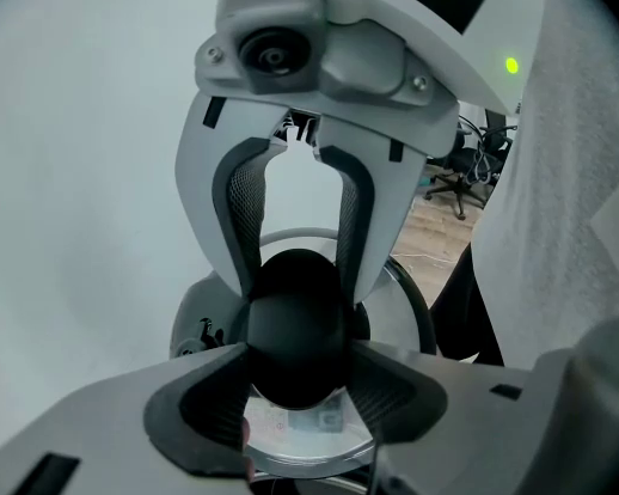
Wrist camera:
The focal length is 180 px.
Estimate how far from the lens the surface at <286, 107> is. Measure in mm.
69
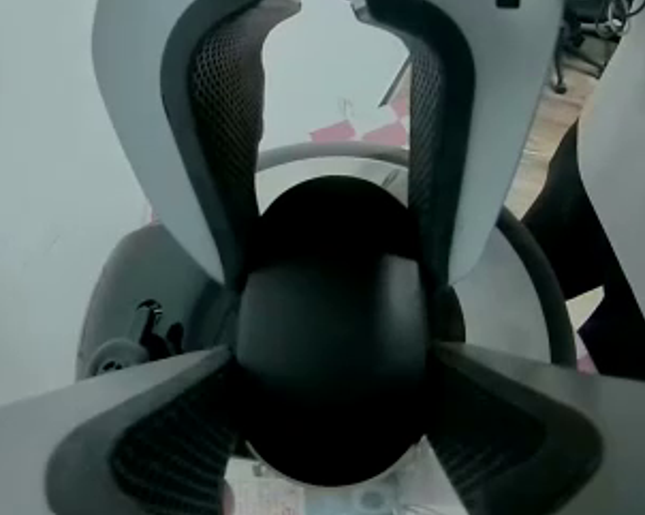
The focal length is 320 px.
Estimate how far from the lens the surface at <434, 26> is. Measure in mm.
66
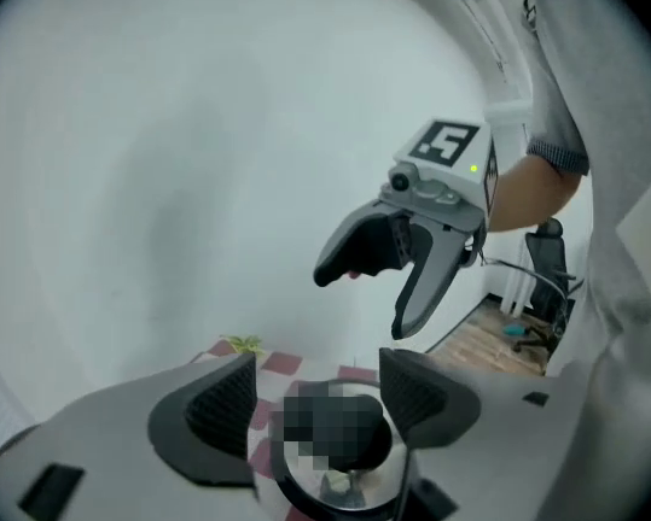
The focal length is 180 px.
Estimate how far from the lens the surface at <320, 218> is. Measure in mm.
557
